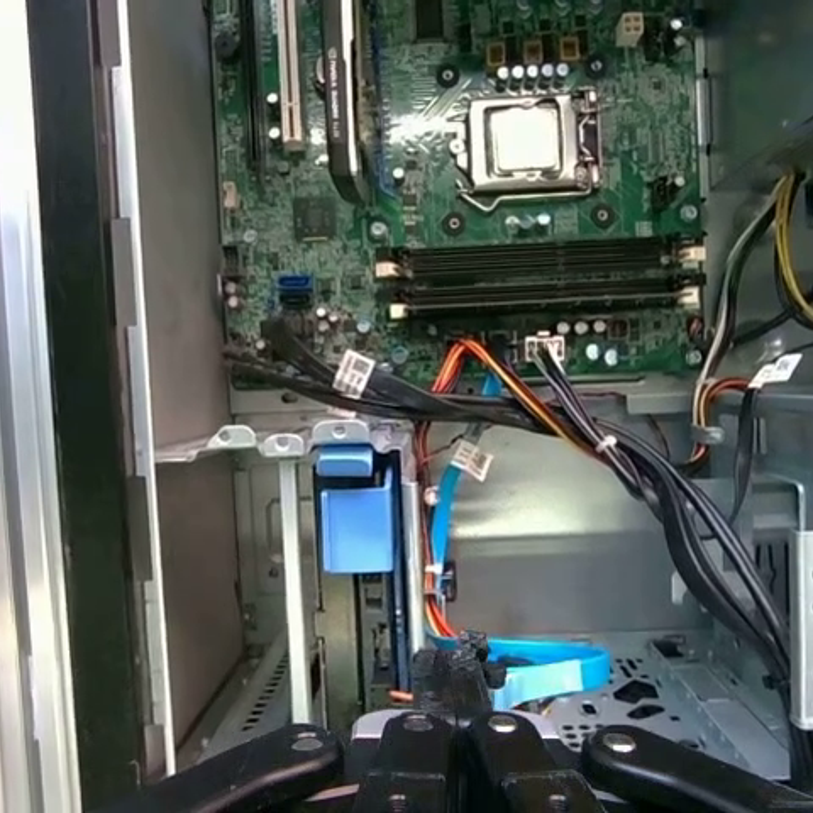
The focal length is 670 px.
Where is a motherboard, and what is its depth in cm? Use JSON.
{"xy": [446, 170], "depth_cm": 34.2}
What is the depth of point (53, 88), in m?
0.189
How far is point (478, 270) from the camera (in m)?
0.335
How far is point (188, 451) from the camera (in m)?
0.213
